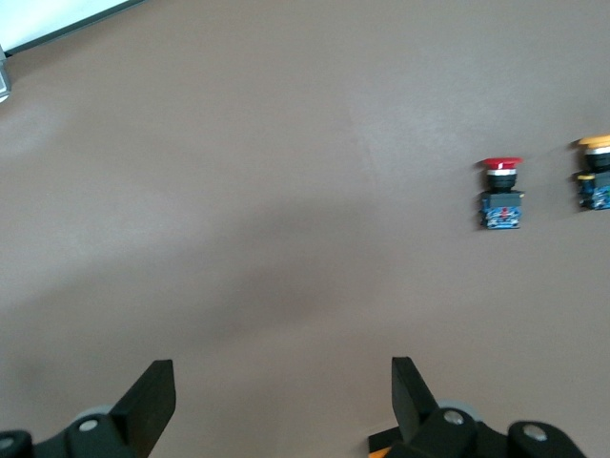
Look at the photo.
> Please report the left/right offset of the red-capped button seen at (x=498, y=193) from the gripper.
Right: 22.2 centimeters
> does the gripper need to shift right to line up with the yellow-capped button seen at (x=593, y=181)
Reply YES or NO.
YES
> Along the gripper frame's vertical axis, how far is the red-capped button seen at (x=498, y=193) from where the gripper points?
Up: 7.2 centimeters
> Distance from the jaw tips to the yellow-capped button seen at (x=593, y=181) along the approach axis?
23.0 centimeters
